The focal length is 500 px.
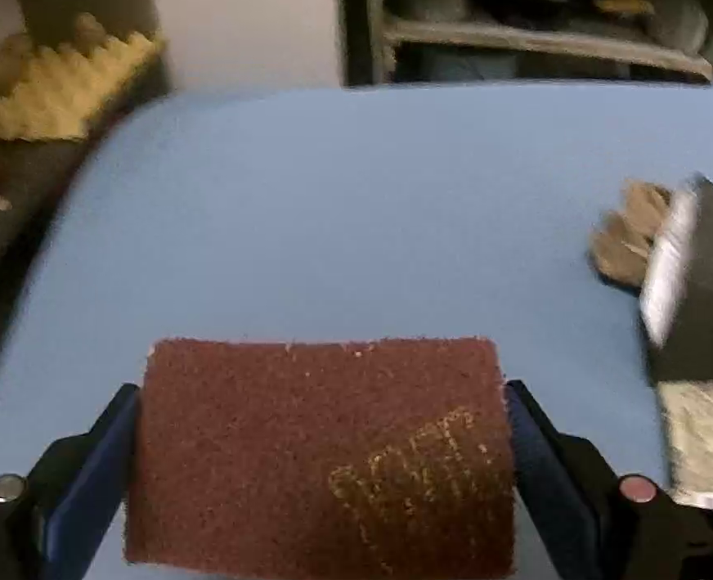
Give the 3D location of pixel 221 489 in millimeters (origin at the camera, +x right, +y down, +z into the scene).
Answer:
(-26, 40, 92)

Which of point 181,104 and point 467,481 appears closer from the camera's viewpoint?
point 467,481

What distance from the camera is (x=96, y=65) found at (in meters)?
0.613

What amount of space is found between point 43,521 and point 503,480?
83mm

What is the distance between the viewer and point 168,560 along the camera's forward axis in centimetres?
8.5

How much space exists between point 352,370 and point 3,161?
621mm

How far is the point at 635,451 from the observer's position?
0.183 meters

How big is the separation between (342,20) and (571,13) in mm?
466

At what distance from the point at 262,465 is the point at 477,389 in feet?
0.153

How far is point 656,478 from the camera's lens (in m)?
0.174

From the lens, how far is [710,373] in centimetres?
18.3

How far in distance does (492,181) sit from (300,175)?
0.120 meters

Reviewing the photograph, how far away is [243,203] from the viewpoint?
0.971 ft

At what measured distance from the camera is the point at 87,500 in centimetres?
7.3

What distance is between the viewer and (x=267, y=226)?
28.2cm

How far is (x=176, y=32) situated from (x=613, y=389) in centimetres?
80.5

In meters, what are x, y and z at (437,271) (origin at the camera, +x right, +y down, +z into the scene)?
(0.041, -0.009, 0.254)

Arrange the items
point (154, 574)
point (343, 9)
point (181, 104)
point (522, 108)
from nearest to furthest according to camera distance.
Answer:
1. point (154, 574)
2. point (522, 108)
3. point (181, 104)
4. point (343, 9)

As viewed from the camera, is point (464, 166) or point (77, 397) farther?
point (464, 166)

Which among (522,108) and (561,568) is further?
(522,108)

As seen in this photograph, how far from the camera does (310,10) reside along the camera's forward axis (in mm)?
690

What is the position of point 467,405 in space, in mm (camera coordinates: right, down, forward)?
(23, 24, 101)

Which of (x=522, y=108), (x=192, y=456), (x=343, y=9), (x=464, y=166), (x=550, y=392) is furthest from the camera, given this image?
(x=343, y=9)
